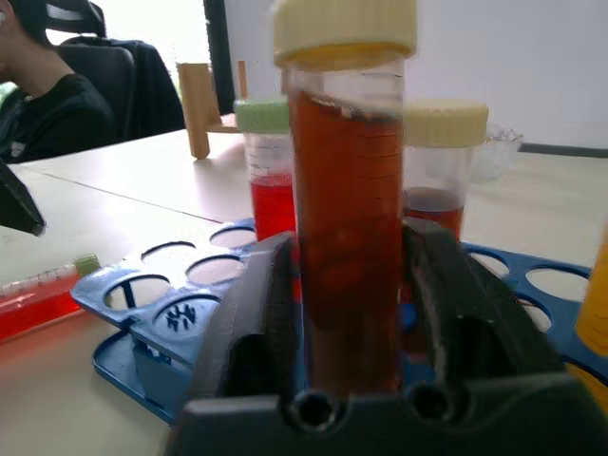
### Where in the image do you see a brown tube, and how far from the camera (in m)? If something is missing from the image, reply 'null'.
column 347, row 218, 0.086 metres

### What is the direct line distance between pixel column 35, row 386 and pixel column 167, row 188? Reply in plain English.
The direct distance between pixel column 35, row 386 and pixel column 167, row 188 works out to 0.316 metres.

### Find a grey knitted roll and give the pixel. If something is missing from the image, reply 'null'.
null

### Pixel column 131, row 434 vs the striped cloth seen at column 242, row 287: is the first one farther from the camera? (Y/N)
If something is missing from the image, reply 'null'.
null

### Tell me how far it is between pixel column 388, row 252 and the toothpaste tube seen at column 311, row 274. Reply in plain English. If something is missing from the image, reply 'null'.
null

